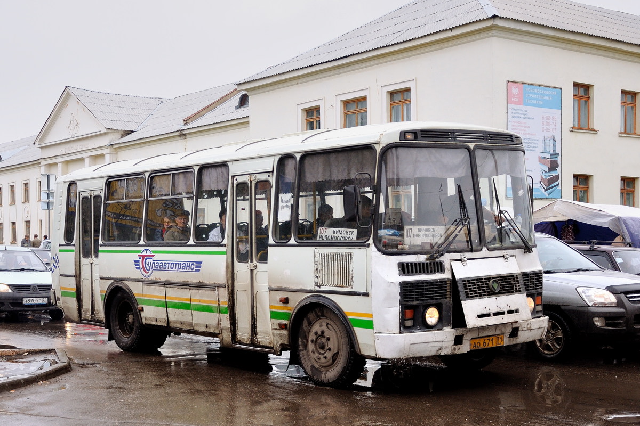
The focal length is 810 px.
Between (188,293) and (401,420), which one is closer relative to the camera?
(401,420)

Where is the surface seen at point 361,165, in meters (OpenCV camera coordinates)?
(0.44, -0.49, 8.44)

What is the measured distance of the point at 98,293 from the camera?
12664 mm

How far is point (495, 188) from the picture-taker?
8.84 metres

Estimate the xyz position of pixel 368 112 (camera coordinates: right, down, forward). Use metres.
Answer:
(1.72, -3.56, 28.36)

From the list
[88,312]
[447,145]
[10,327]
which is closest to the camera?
[447,145]

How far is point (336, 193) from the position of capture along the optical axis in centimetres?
870

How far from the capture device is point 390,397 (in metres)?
8.28

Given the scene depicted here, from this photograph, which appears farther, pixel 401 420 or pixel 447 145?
pixel 447 145

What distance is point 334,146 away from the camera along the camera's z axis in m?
8.75

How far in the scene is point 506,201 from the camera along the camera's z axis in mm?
8914

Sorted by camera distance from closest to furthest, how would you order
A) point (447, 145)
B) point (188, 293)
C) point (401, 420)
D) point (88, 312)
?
point (401, 420)
point (447, 145)
point (188, 293)
point (88, 312)

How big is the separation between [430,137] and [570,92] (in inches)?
757

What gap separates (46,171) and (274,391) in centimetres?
5118

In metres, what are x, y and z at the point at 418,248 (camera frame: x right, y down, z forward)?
(1.00, 0.36, 8.12)

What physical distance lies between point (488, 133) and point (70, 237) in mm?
7574

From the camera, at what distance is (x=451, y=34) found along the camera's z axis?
2491 centimetres

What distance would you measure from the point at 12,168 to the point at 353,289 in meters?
59.6

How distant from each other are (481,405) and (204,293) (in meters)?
4.19

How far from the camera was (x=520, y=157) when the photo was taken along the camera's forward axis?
30.6 ft

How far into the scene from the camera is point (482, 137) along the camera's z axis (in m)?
8.90

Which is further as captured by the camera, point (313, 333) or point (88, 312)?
point (88, 312)

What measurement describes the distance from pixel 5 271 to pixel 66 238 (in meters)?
5.62
